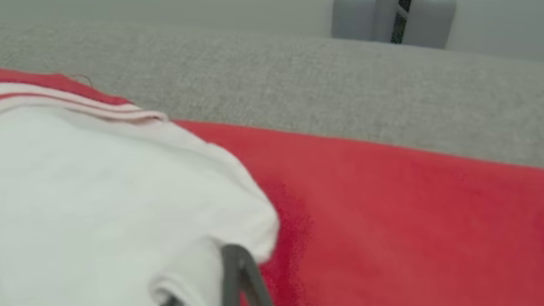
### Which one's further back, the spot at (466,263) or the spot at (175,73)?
Measured from the camera, the farther of the spot at (466,263) and the spot at (175,73) is the spot at (175,73).

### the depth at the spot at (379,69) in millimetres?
In camera coordinates, the spot at (379,69) has a depth of 221 millimeters.

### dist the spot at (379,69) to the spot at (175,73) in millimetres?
The distance separating the spot at (379,69) and the spot at (175,73) is roughly 86 millimeters.

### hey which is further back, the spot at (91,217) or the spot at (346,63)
Of the spot at (91,217) and the spot at (346,63), the more distant from the viewpoint is the spot at (346,63).

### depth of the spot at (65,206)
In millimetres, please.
The range from the camera to the spot at (65,206) is 104 millimeters.

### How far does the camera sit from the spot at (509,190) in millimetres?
The camera sees the spot at (509,190) at a depth of 121 millimeters.

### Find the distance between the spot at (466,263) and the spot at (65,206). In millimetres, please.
Between the spot at (466,263) and the spot at (65,206), the distance is 90 millimeters.

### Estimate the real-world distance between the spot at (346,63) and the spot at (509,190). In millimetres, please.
The Euclidean distance from the spot at (346,63) to the spot at (509,190) measures 118 millimeters.

